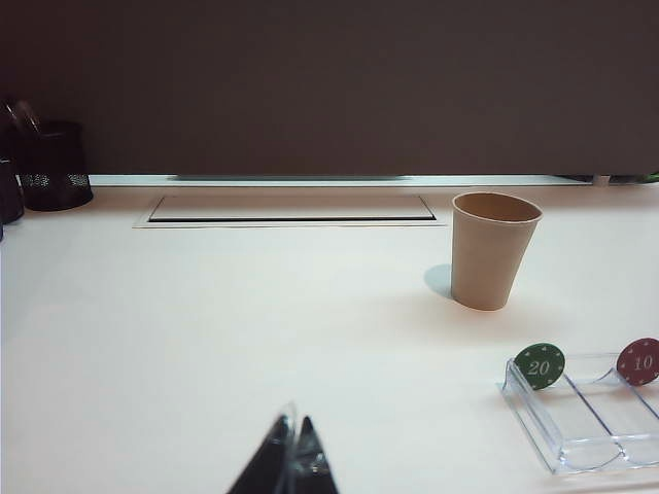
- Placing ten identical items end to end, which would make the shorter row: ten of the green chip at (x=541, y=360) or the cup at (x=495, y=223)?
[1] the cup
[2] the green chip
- 2
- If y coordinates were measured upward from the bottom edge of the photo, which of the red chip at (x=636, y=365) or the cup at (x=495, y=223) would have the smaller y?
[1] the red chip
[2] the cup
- 1
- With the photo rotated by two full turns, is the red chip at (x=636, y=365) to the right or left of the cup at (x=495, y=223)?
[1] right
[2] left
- 1
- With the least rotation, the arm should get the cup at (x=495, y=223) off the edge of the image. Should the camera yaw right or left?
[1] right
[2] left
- 2
